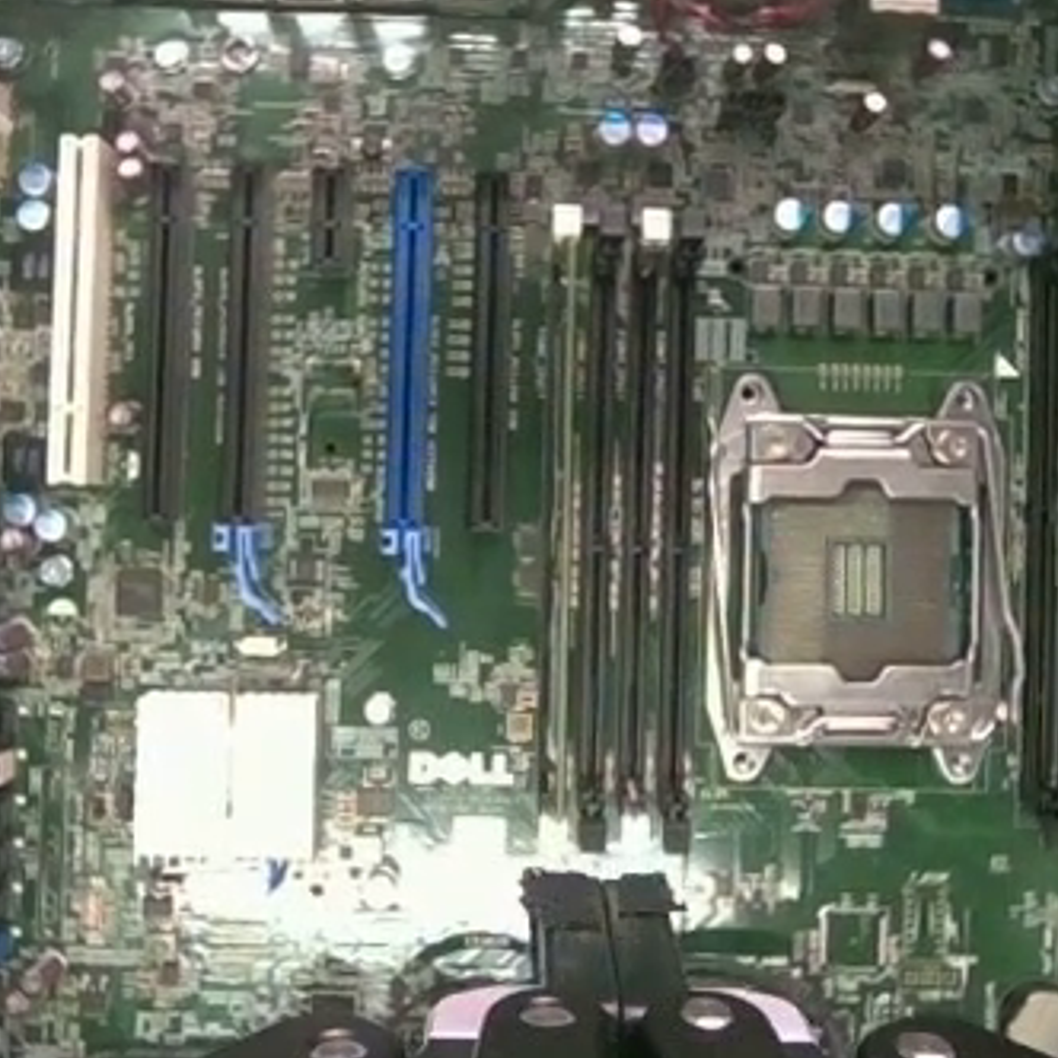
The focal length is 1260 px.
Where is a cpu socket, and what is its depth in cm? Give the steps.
Location: (855, 600)
Edge pixels: (862, 419), (862, 744)
Apparent size = 744 − 419 = 325 px
Physical size ≈ 8.3 cm
Distance from the camera = focal length × physical size ÷ apparent size = 1260 × 8.3 ÷ 325 = 32.2 cm
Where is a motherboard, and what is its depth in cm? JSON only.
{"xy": [587, 441], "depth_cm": 32.4}
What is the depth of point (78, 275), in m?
0.309
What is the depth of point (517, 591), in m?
0.323
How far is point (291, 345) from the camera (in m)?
0.323
